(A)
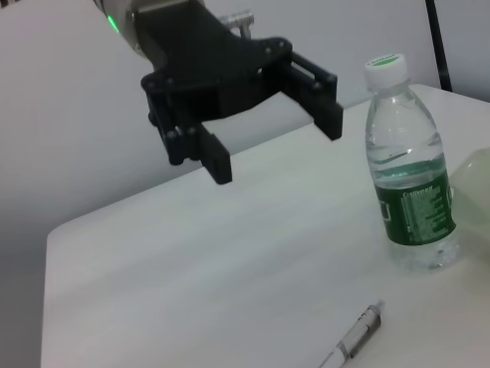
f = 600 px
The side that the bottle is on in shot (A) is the right.
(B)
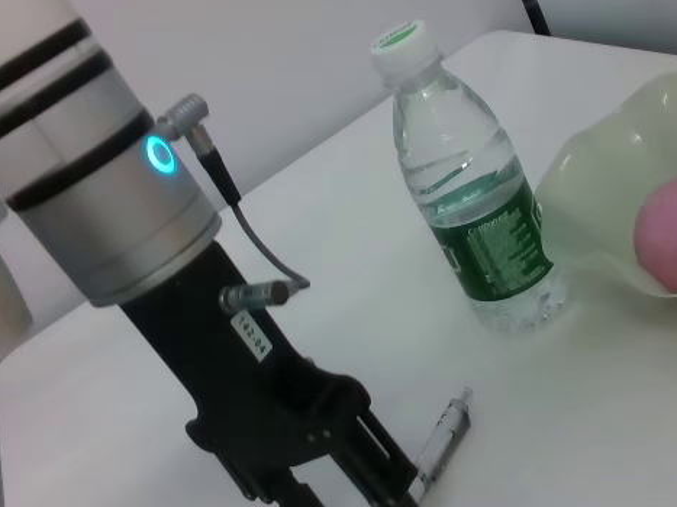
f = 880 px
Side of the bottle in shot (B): right.
